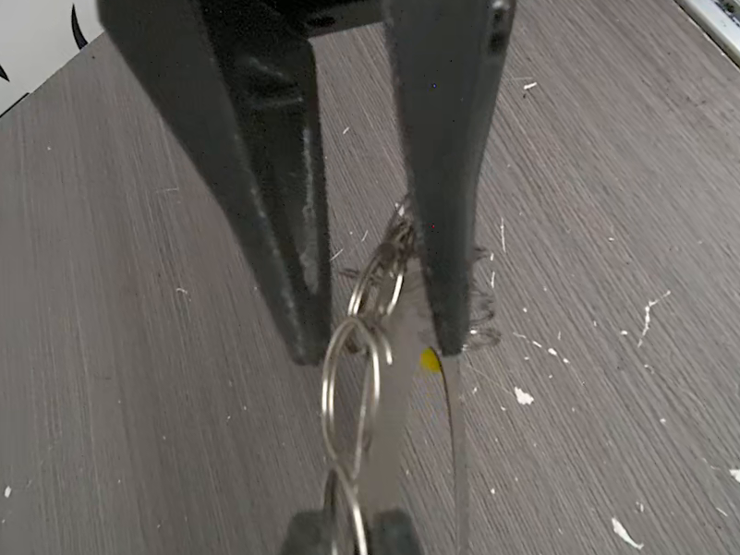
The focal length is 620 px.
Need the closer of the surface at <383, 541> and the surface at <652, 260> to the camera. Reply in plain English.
the surface at <383, 541>
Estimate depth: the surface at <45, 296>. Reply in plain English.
561 mm from the camera.
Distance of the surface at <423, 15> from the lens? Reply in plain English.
It's 97 mm away.
